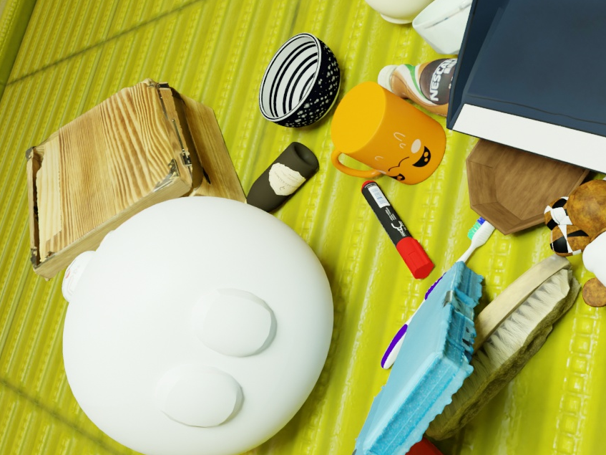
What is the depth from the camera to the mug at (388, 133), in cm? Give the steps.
Opposite edges: (331, 133), (445, 133)
Actual size across the line of sight ≈ 12.1 cm
Apparent size = 445 − 331 = 114 px
Focal length ≈ 660 px
Depth = focal length × actual size ÷ apparent size = 660 × 12.1 ÷ 114 = 70.1 cm
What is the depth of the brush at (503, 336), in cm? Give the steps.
Opposite edges: (571, 270), (426, 433)
Actual size across the line of sight ≈ 18.1 cm
Apparent size = √((571 − 426)² + (433 − 270)²) = 218 px
Depth = focal length × actual size ÷ apparent size = 660 × 18.1 ÷ 218 = 54.8 cm
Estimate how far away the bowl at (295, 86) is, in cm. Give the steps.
Opposite edges: (300, 33), (300, 127)
Actual size across the line of sight ≈ 12.1 cm
Apparent size = 127 − 33 = 94 px
Depth = focal length × actual size ÷ apparent size = 660 × 12.1 ÷ 94 = 85.0 cm
